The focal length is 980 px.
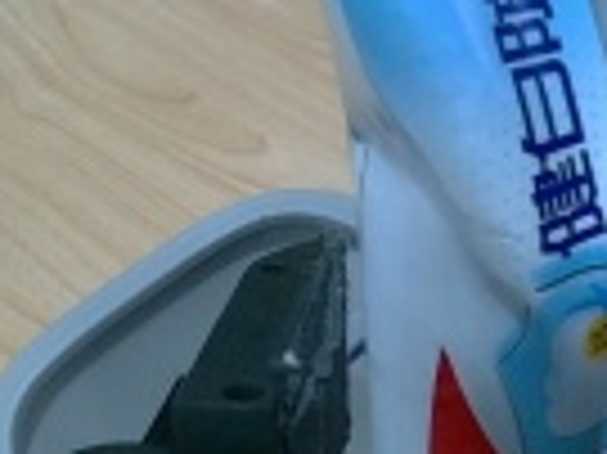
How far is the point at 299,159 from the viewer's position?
1.138 ft

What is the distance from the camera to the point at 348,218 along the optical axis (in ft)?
0.554

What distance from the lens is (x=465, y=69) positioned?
10.2 centimetres

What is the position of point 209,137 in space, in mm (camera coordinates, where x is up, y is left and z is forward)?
(32, 32, 362)

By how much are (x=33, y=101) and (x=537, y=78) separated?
31.7 cm

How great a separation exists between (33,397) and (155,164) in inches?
8.09

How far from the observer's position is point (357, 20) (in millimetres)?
105

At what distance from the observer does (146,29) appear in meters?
0.414

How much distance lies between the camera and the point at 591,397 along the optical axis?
11.1cm

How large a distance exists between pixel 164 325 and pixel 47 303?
161 millimetres

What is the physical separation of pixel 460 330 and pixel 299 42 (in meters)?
0.292

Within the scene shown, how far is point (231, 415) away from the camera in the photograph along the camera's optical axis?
0.240ft

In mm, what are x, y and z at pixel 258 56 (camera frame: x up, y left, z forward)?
(66, 16, 390)

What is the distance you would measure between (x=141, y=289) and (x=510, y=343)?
75mm

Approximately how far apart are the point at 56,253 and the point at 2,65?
113mm

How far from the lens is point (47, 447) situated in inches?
6.14

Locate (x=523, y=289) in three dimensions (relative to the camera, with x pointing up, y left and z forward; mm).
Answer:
(-7, -24, 105)

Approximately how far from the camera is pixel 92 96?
1.275 feet
